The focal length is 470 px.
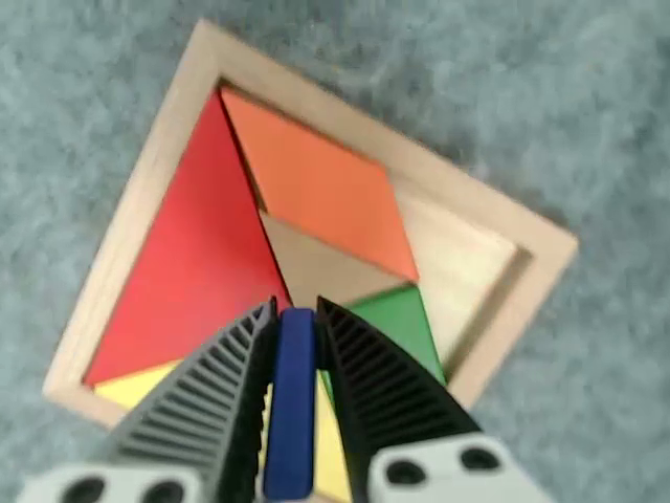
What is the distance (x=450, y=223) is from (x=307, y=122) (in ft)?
0.151

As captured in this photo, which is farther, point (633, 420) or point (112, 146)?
point (633, 420)

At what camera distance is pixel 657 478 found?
16.4cm

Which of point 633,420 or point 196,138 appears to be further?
point 633,420

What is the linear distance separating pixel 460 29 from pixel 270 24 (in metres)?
0.046

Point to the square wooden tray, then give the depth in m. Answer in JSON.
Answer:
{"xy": [136, 199], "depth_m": 0.125}

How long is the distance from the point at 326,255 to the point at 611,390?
10.3cm

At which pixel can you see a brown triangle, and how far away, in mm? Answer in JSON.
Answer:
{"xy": [326, 272], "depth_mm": 132}

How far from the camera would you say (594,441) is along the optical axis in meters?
0.158

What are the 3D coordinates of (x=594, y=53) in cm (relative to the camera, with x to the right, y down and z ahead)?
(6.7, -4.7, 11.8)

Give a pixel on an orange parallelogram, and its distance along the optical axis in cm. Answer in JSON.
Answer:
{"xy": [326, 189], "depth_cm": 12.4}

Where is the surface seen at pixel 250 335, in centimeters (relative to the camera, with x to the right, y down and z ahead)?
(-1.7, 2.0, 10.9)

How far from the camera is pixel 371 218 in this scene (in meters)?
0.126

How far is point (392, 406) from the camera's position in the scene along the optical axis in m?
0.089

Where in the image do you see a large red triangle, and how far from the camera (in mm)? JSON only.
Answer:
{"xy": [200, 262], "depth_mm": 130}

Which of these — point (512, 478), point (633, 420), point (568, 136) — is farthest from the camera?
point (633, 420)

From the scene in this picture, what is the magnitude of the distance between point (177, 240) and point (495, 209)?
0.279ft

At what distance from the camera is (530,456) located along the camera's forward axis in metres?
0.160

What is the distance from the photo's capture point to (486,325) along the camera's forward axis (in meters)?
0.136

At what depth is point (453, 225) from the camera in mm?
127

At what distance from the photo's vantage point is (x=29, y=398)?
0.522 feet
